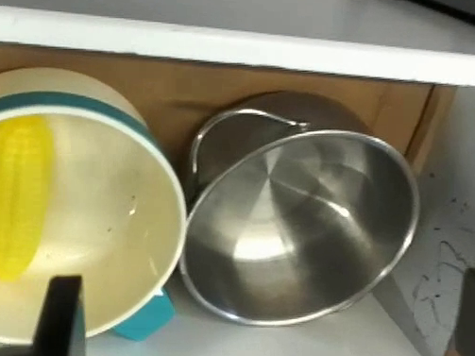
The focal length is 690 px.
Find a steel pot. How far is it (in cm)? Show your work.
Pixel: (301, 187)
Opposite edges: (291, 323), (311, 94)
Span in the image = √((311 − 291)² + (323 − 94)²) = 230 px
Real span ≈ 12.4 cm
Distance = focal length × real span / span in the image = 690 × 12.4 / 230 = 37.2 cm
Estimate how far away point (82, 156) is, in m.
0.349
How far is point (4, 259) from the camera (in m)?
0.337
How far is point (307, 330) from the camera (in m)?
0.387
